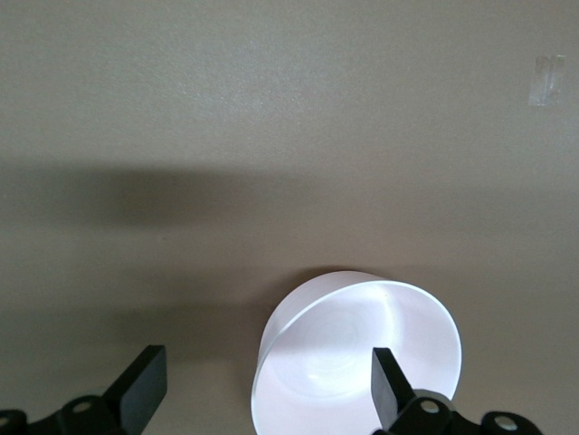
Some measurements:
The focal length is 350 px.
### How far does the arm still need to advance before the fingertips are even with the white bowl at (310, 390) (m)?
0.06

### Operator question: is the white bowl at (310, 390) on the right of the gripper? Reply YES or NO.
YES

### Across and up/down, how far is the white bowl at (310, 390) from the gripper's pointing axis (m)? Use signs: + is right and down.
0.02, 0.06

